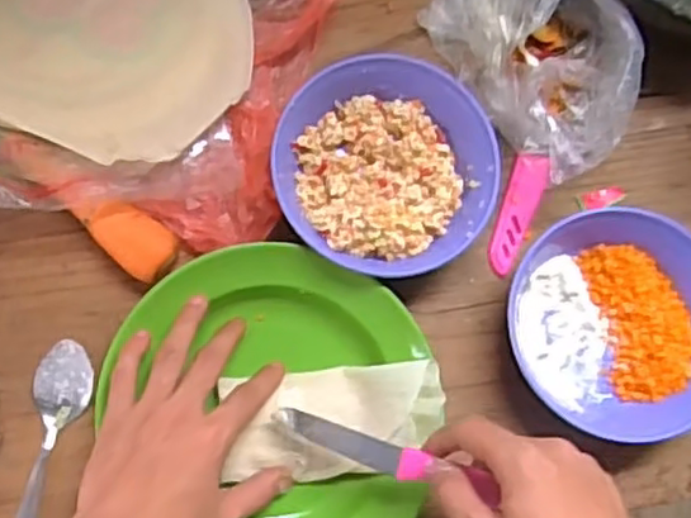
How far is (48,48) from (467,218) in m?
0.324

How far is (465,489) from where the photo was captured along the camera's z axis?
456 millimetres

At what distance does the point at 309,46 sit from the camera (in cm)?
62.6

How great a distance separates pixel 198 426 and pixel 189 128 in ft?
0.679

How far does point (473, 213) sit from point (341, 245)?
0.092 metres

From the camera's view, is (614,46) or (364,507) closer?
(364,507)

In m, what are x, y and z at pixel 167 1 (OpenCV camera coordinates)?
(-0.132, -0.191, 0.616)

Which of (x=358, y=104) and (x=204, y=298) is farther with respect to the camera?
(x=358, y=104)

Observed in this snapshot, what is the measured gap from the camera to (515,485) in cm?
43.7

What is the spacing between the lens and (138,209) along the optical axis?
0.559 meters

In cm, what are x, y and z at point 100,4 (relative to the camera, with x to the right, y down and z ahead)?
(-18.3, -19.0, 61.5)

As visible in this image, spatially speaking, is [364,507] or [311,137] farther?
[311,137]

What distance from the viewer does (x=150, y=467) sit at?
0.470m

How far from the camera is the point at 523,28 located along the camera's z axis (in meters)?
0.594

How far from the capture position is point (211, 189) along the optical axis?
0.583 metres

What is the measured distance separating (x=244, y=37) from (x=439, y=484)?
333mm

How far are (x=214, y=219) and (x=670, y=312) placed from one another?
0.318 m

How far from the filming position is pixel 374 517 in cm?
53.2

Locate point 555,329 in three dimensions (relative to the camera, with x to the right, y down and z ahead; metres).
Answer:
(0.146, 0.049, 0.605)

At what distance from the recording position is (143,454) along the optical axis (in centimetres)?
47.2

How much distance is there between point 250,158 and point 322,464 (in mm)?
217
